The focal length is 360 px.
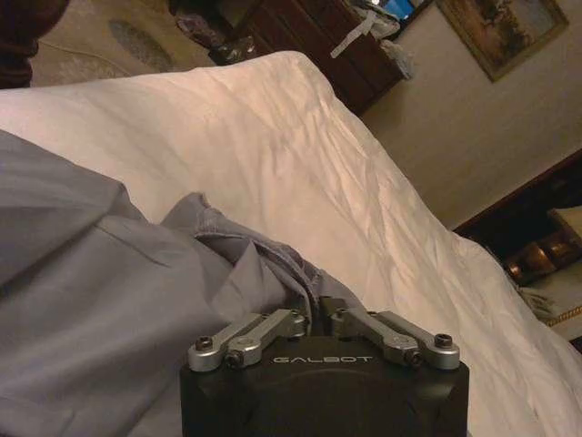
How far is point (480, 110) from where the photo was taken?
3.191 metres

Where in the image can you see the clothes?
[108,274]

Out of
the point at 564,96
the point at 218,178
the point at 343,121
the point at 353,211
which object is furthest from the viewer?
the point at 564,96

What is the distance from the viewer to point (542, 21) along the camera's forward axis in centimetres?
281.3

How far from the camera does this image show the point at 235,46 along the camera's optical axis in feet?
8.890

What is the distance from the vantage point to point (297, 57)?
50.42 inches

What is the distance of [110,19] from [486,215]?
3389mm

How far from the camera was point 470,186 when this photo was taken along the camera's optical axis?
3517 millimetres

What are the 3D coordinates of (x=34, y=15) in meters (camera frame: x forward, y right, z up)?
(0.435, -0.317, 0.254)

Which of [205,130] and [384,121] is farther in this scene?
[384,121]

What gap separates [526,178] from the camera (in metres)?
3.393

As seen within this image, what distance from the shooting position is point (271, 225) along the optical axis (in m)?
0.479

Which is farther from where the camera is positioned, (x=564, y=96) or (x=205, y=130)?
(x=564, y=96)

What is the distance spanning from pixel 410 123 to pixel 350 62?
0.952 meters

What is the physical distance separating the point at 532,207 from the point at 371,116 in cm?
169.4

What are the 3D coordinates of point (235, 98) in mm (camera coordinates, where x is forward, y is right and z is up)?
(609, -98, 212)

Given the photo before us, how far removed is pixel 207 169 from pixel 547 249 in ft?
8.311

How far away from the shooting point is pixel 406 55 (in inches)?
106.17
